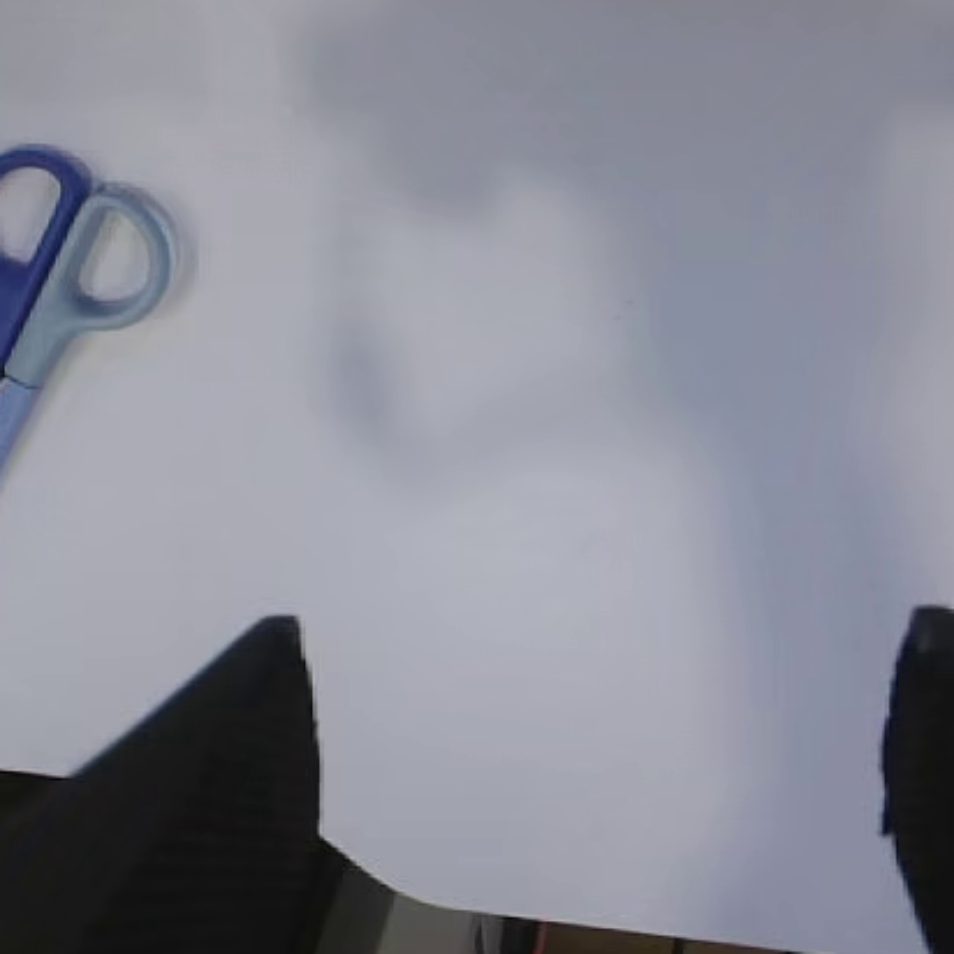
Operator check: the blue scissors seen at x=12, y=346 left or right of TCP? Left!
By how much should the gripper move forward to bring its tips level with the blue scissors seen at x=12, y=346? About 17.1 centimeters along the axis.
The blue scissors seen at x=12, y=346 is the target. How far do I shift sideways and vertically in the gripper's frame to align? Go 14.2 centimeters to the left and 3.1 centimeters down.
